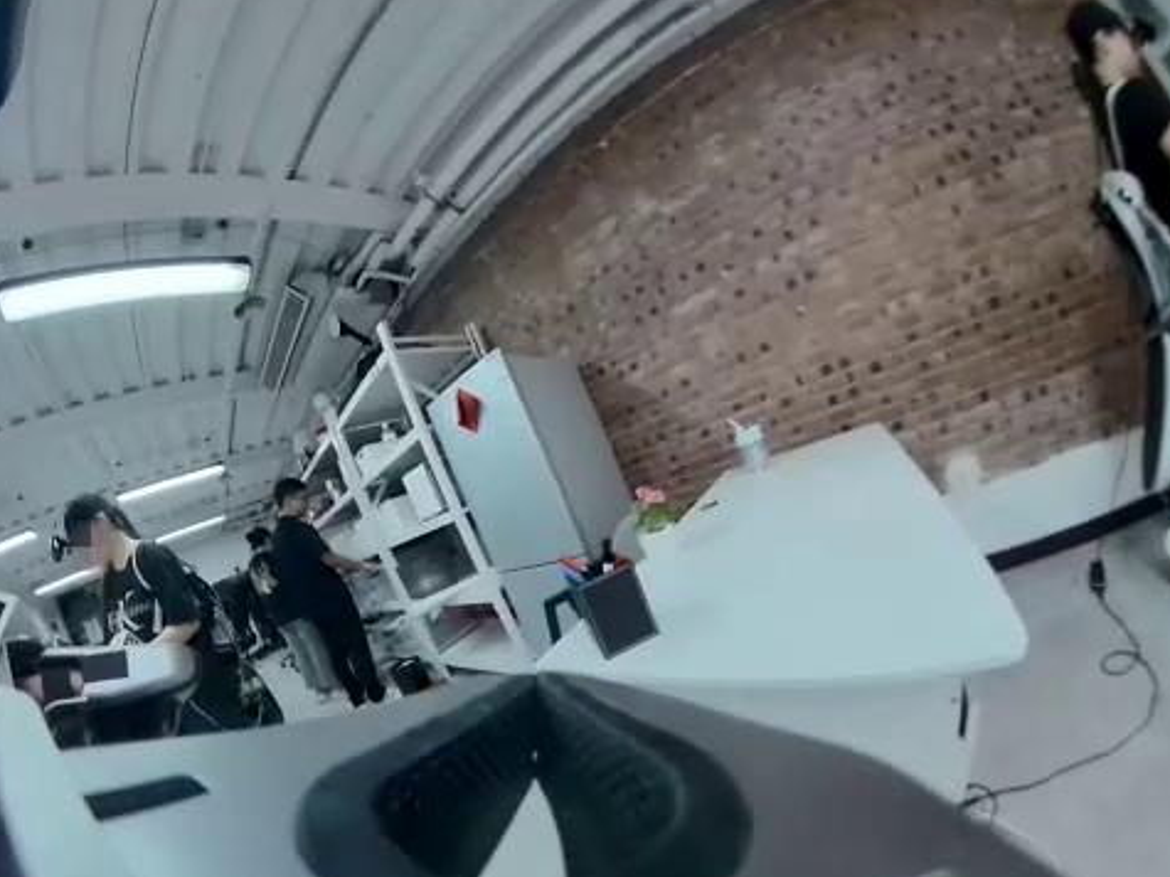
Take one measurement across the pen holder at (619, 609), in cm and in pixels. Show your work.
Physical span ≈ 8.4 cm
Opposite edges: (590, 624), (643, 598)
Apparent span = √((643 − 590)² + (624 − 598)²) = 59 px
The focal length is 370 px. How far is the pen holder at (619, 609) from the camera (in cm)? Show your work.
Depth = focal length × physical span / apparent span = 370 × 8.4 / 59 = 52.7 cm
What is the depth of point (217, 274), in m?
1.322
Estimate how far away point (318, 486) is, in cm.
321.5
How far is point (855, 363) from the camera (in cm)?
112.0
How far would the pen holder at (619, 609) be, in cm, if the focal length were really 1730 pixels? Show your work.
Depth = focal length × physical span / apparent span = 1730 × 8.4 / 59 = 246.3 cm
